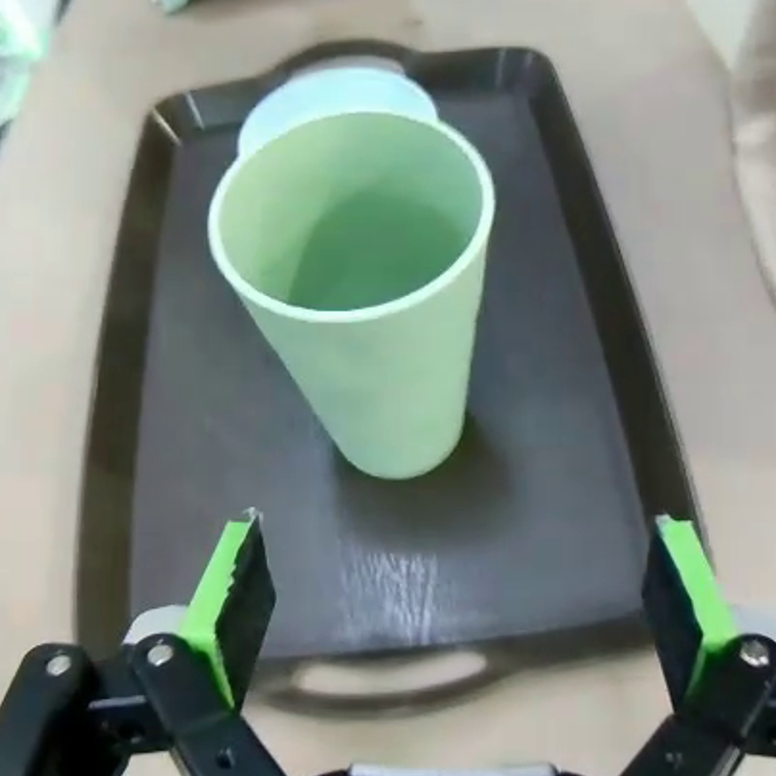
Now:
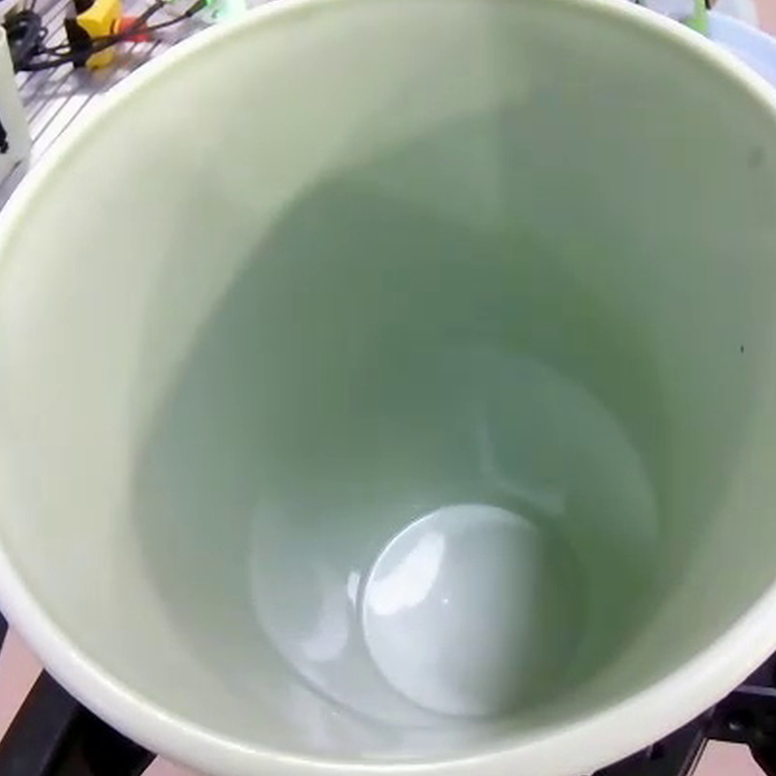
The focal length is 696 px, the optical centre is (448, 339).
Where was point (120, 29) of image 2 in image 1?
out of view
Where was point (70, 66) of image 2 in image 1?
out of view
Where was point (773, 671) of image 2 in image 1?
on the gripper
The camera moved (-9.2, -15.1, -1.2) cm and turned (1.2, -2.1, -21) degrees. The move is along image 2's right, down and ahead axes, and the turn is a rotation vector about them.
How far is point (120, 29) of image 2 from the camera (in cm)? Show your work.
Match in image 1: out of view, so can't triangulate
Depth by eye: about 76.3 cm
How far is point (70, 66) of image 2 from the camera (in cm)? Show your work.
Match in image 1: out of view, so can't triangulate
Depth by eye: about 78.0 cm
